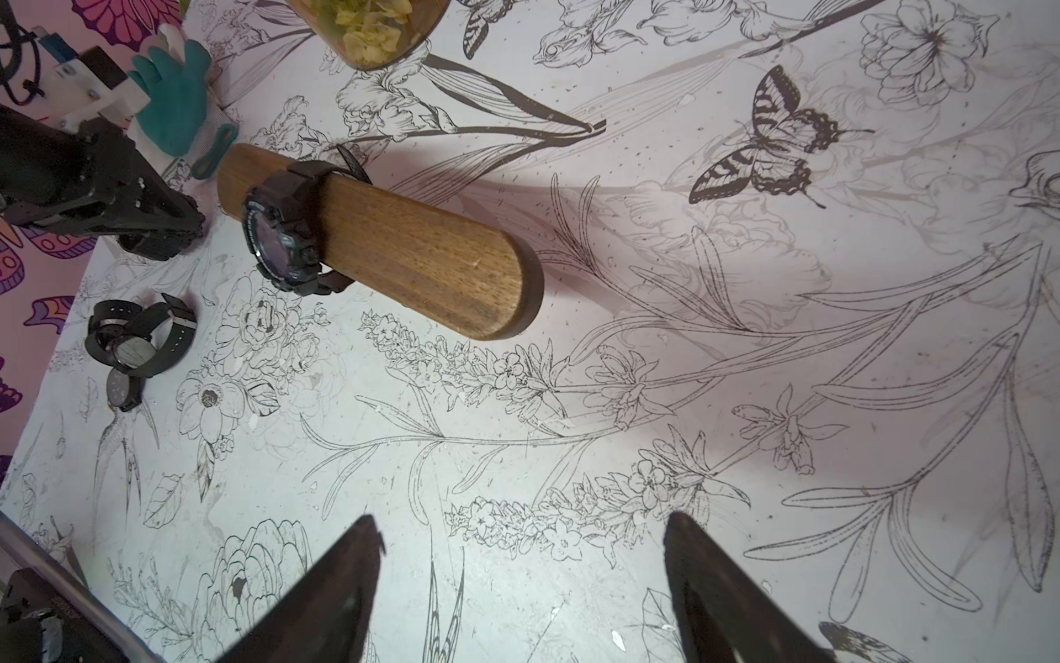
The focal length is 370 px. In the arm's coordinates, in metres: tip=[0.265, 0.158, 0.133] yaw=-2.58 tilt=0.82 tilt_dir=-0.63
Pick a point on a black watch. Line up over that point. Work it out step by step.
Black watch: pixel (281, 205)
Where the gripper would land: (605, 487)
Gap right in the image ≈ -0.142 m
Gap up in the image ≈ 0.132 m
Image right, in the arm's axes = (cos(yaw), sin(yaw)) = (cos(-2.58), sin(-2.58)) = (-0.846, -0.533)
Image up, in the arm's axes = (-sin(yaw), cos(yaw)) = (0.533, -0.846)
Move = gap right × image right + gap up × image up = -0.142 × (-0.846, -0.533) + 0.132 × (0.533, -0.846) = (0.190, -0.036) m
Goal = tip + move = (0.265, 0.158) + (0.190, -0.036) = (0.455, 0.122) m
Length of the move = √(0.190² + (-0.036)²) = 0.193 m
Lined up to begin with (within 0.02 m)? 0.193 ≥ 0.02, so no
